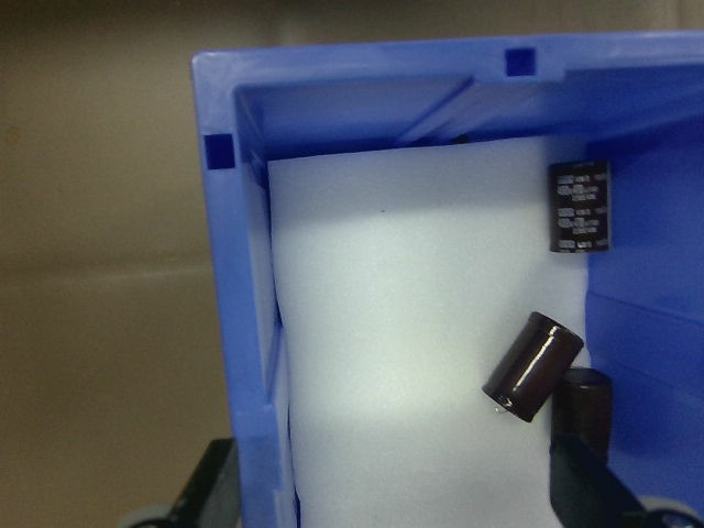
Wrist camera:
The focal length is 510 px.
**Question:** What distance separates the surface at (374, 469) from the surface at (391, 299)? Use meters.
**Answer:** 0.093 m.

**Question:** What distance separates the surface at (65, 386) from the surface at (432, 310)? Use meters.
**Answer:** 0.209 m.

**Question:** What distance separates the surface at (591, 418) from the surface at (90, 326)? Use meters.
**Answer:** 0.274 m.

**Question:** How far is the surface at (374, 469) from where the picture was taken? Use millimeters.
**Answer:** 276 mm.

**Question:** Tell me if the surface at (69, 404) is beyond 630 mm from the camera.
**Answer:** No.

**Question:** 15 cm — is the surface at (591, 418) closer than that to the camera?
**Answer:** No.

